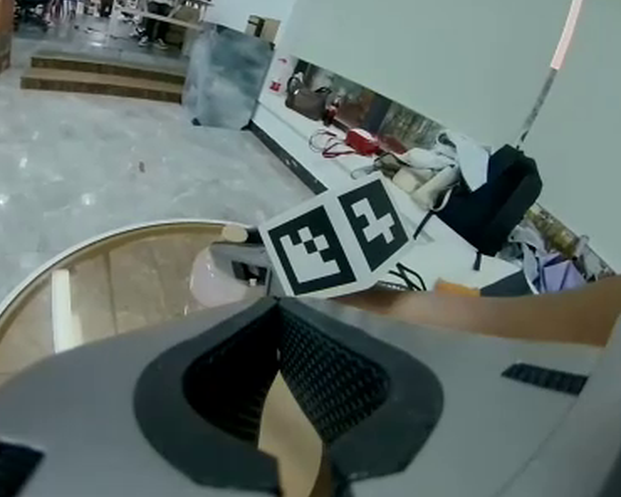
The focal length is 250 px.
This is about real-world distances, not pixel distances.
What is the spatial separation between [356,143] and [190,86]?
147.8 centimetres

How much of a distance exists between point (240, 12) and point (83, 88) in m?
1.723

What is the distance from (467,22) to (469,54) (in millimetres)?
187

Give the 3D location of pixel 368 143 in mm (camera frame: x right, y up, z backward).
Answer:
(357, 600, -1397)

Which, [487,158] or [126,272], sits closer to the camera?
[126,272]

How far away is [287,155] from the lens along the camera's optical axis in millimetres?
1758

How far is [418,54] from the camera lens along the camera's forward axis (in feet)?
3.717

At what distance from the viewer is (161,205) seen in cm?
98.4

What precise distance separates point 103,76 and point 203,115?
41.86 inches

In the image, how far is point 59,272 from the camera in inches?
9.66

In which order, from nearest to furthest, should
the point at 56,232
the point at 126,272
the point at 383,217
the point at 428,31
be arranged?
the point at 383,217
the point at 126,272
the point at 56,232
the point at 428,31

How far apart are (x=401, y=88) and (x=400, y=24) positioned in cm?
41.5

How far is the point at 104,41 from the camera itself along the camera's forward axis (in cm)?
167.8

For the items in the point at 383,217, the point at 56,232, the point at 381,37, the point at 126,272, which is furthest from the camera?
the point at 381,37

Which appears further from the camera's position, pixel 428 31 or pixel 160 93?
pixel 160 93

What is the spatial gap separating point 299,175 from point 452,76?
3.732 feet

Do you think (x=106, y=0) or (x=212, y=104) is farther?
(x=106, y=0)

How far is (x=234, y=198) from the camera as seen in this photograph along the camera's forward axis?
49.05 inches

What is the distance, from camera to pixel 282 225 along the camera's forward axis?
6.81 inches

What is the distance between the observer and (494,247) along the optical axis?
966 mm

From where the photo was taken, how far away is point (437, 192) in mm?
1092

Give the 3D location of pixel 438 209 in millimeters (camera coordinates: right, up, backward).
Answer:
(587, 155, -1113)

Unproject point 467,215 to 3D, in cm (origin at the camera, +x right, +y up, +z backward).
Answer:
(67.1, 10.8, -102.1)
